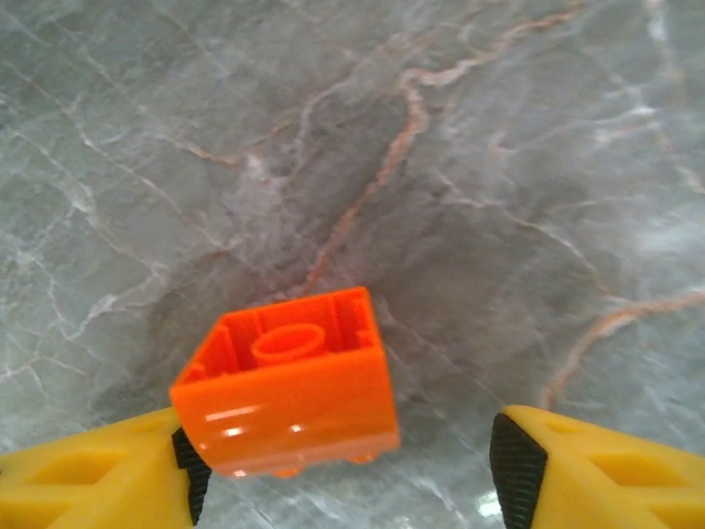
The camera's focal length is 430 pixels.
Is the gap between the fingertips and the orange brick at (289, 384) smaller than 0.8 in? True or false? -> False.
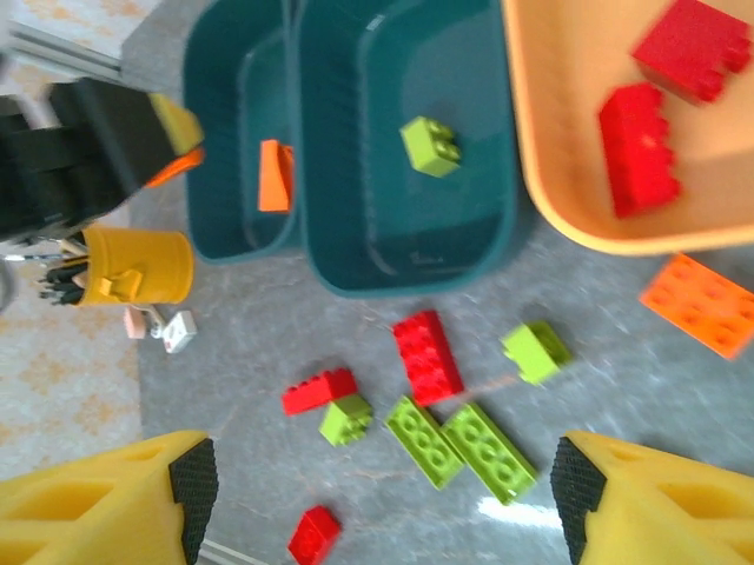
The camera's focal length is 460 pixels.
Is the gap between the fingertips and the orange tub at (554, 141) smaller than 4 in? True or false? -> False.
